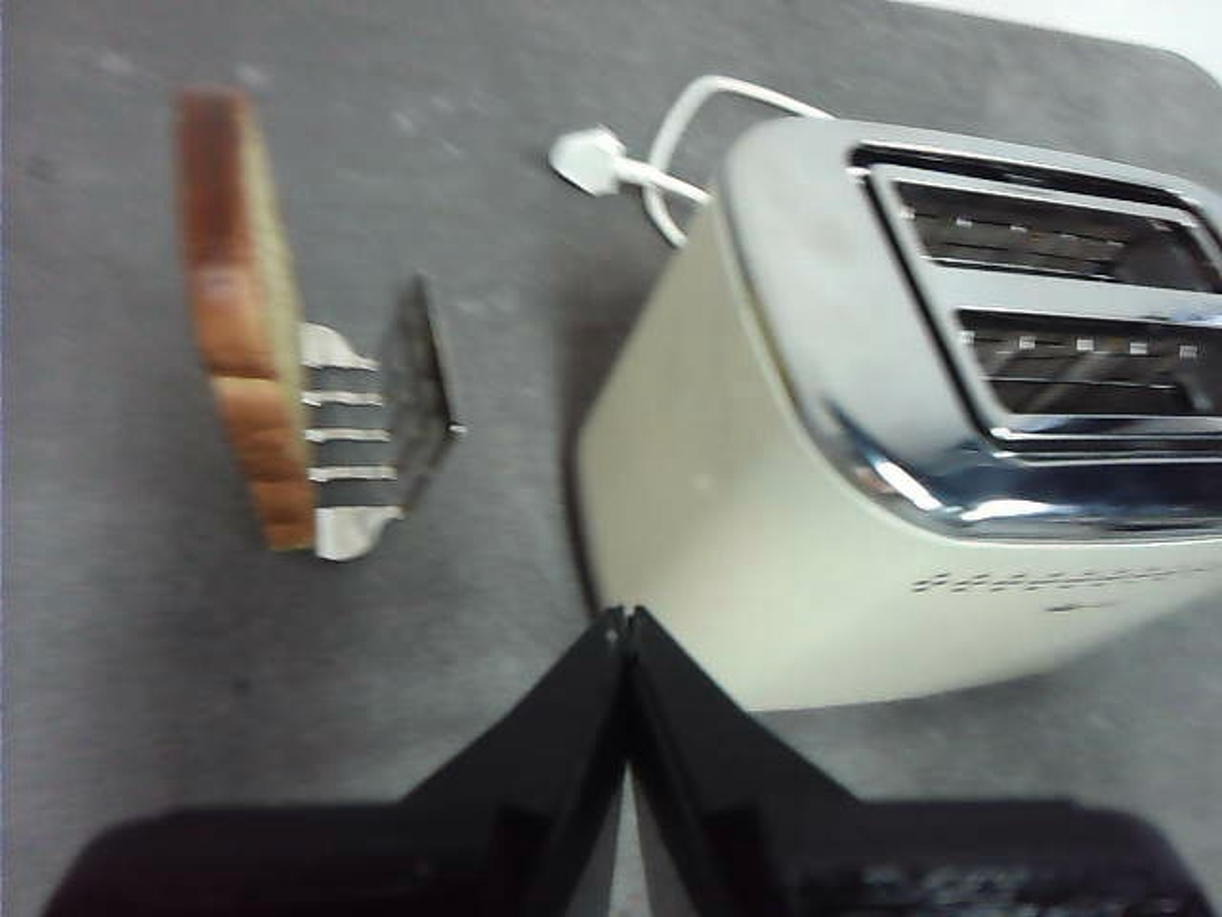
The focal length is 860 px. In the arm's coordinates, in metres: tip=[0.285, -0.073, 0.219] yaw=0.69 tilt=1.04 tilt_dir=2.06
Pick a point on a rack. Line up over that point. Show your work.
Rack: at (382, 430)
Going straight down, the gripper lands at: (436, 897)
Error right in the image ≈ -0.047 m
Error up in the image ≈ 0.179 m
Image right, in the arm's axes = (cos(yaw), sin(yaw)) = (cos(0.69), sin(0.69)) = (0.771, 0.637)
Image up, in the arm's axes = (-sin(yaw), cos(yaw)) = (-0.637, 0.771)
Move = error right × image right + error up × image up = -0.047 × (0.771, 0.637) + 0.179 × (-0.637, 0.771) = (-0.150, 0.108) m
Goal = tip + move = (0.285, -0.073) + (-0.150, 0.108) = (0.135, 0.035) m
Distance to move = √((-0.150)² + 0.108²) = 0.185 m
Lined up before the move (within 0.02 m)? 0.185 ≥ 0.02, so no
